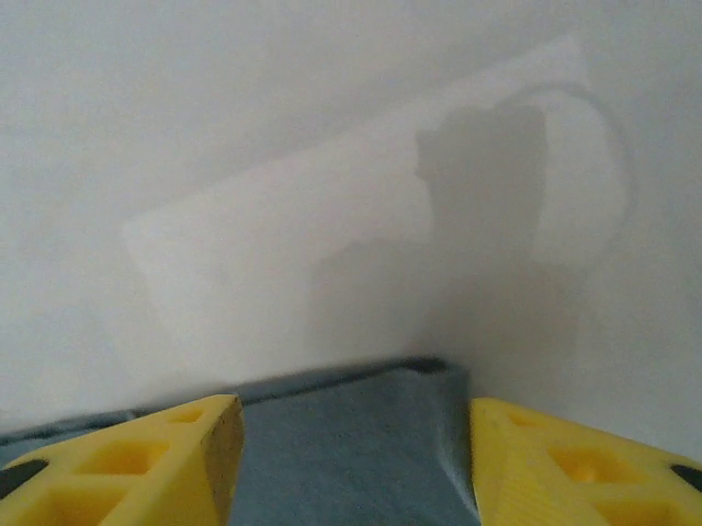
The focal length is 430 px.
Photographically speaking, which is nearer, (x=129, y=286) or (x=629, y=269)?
(x=629, y=269)

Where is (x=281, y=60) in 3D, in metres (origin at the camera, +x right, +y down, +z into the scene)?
(-0.017, -0.049, 0.105)

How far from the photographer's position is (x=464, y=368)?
0.110 metres

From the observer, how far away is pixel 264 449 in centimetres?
12.5

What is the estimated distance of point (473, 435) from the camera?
0.089 meters

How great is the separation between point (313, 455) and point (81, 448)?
0.067 m

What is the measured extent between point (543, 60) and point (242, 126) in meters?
0.072

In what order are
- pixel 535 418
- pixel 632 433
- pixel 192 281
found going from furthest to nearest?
pixel 192 281 → pixel 632 433 → pixel 535 418

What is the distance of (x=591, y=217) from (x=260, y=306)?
0.281 feet

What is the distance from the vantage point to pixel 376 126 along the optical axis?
10.2 cm

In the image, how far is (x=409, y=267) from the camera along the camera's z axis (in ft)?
0.353

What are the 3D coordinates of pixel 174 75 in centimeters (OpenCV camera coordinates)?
(-4.6, -5.0, 11.3)

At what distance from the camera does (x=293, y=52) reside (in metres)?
0.104

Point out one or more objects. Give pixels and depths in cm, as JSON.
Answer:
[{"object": "shirt", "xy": [351, 438], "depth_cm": 11.6}]

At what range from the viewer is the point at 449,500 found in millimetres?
113

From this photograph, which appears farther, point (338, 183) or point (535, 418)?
point (338, 183)

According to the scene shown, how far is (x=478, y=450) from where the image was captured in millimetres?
86

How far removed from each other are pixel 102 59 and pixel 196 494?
0.113 meters
